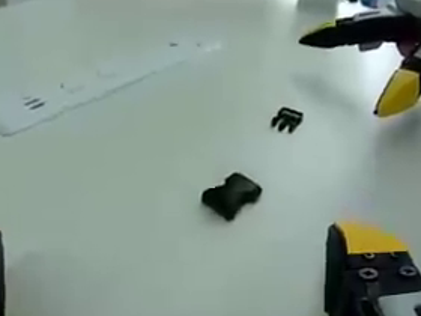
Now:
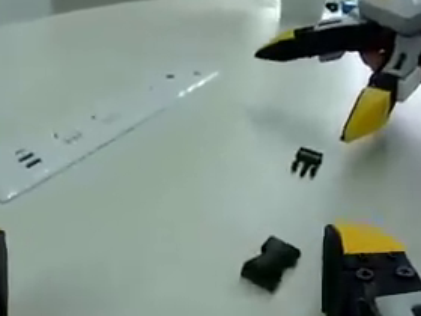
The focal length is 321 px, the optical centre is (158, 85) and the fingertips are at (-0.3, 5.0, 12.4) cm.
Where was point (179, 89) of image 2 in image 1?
[181, 55]
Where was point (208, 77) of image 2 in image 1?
[210, 48]
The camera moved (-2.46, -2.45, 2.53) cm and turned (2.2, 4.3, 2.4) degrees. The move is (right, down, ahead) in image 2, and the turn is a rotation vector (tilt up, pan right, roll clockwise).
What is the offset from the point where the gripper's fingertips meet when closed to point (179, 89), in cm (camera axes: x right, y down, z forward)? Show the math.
Same point in image 1: (181, 55)
Lens distortion: small
Corrected for the turn = (181, 55) rotated by (-2.2, -4.3, -2.4) degrees = (156, 67)
Disparity in x = 156 - 179 = -23 px
Pixels from centre = 156 - 158 = -2 px
Depth = (focal length * move right - pixels from centre * move ahead) / disparity = (321 * (-2.46) - (-2) * 2.53) / (-23) = (-789.66 - (-5.06)) / (-23) = -784.6 / (-23) = 34.1 cm
Right of the camera = (x - centre x) * depth / focal length = (179 - 158) * 34.1 / 321 = 2.2 cm
Down from the camera = (y - centre y) * depth / focal length = (89 - 85) * 34.1 / 321 = 0.4 cm
Offset = (right, down, depth) - fingertips = (2.2, 0.4, 34.1) - (-0.3, 5.0, 12.4) = (2.5, -4.6, 21.7) cm
Between the fingers? no
